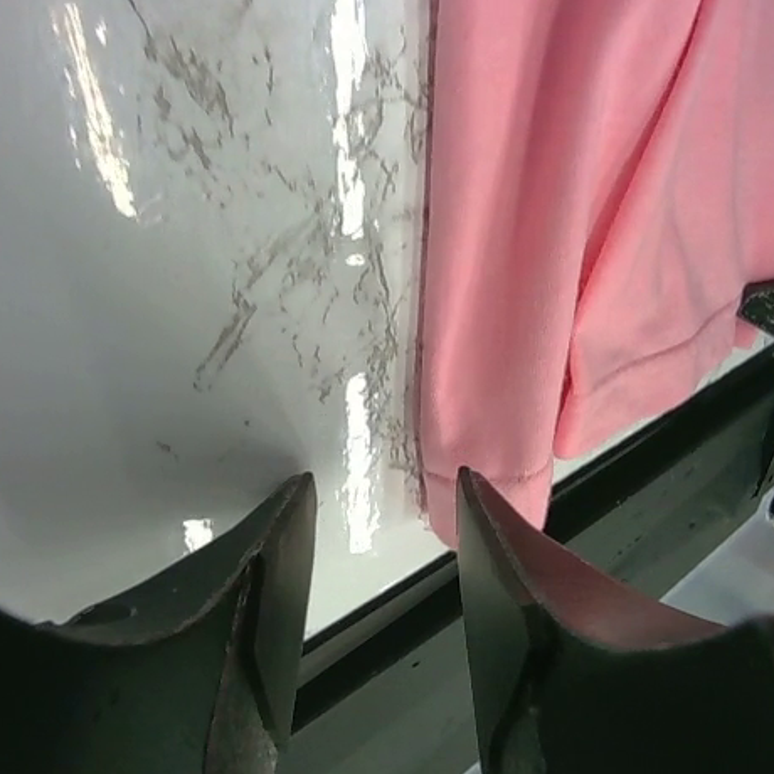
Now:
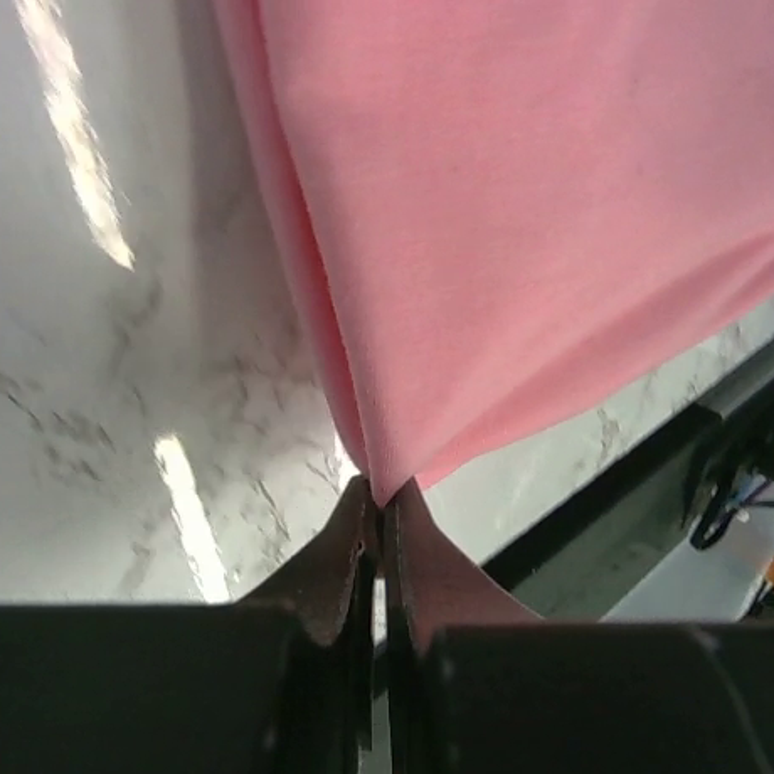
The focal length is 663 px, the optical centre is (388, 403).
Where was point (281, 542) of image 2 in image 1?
[389, 355]
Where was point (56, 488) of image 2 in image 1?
[161, 161]
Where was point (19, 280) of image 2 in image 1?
out of view
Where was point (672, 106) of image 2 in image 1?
out of view
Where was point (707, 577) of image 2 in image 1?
[760, 579]
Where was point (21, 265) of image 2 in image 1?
out of view
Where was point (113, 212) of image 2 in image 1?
out of view
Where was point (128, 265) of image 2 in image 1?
out of view
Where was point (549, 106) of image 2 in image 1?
out of view
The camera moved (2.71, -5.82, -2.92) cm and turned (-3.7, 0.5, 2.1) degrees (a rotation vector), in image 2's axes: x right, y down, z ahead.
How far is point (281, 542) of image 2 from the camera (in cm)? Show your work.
Same point in image 1: (389, 355)
Lens distortion: small
With the camera's turn undone = (389, 355) rotated by (3.7, -0.5, -2.1) degrees = (381, 312)
Disparity in y = 312 - 542 = -230 px
Pixels from centre = 312 - 403 = -91 px
Depth = (focal length · move down - pixels from centre · move ahead) / disparity = (663 · (-5.82) - (-91) · (-2.92)) / (-230) = (-3858.66 - 265.72) / (-230) = -4124.38 / (-230) = 17.9 cm
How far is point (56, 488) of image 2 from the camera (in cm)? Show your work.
Same point in image 1: (161, 161)
Lens distortion: small
With the camera's turn undone = (161, 161) rotated by (3.7, -0.5, -2.1) degrees = (139, 119)
Disparity in y = 119 - 488 = -369 px
Pixels from centre = 119 - 403 = -284 px
Depth = (focal length · move down - pixels from centre · move ahead) / disparity = (663 · (-5.82) - (-284) · (-2.92)) / (-369) = (-3858.66 - 829.28) / (-369) = -4687.94 / (-369) = 12.7 cm
